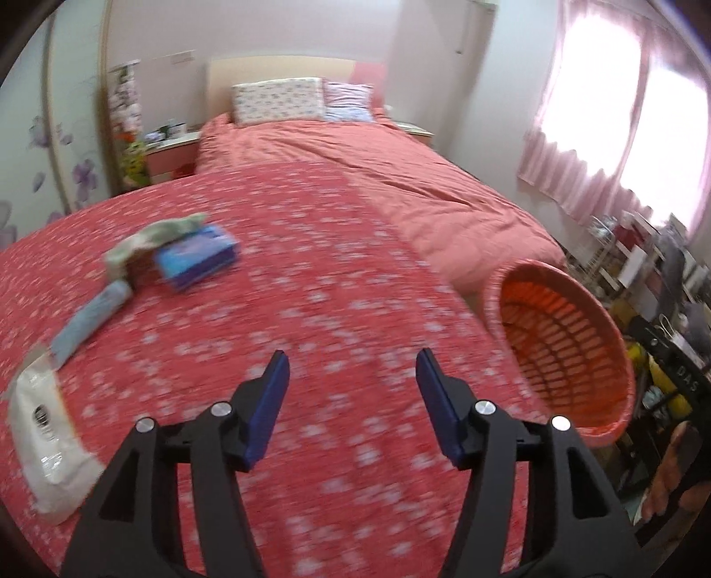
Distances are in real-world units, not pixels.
Going straight from the point at (417, 101) to the point at (497, 146) covers thirty-six inches.
Measured from the camera, the point at (497, 146) is eighty-seven inches away.
Looking at the point at (476, 136) and the point at (369, 429), the one further back is the point at (476, 136).
